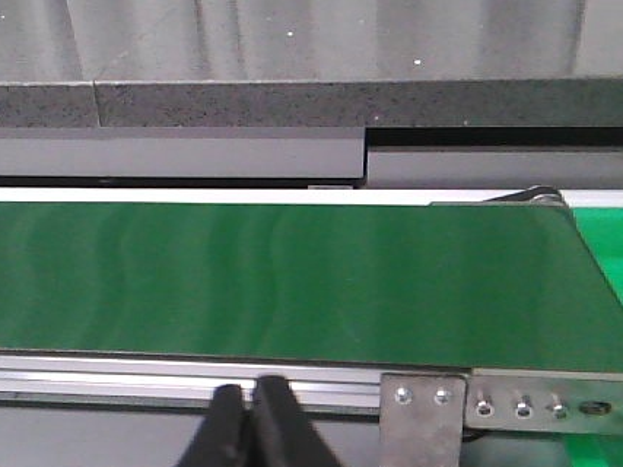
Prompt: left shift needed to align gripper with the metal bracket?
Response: nope

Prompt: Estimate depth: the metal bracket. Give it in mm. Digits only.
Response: 284

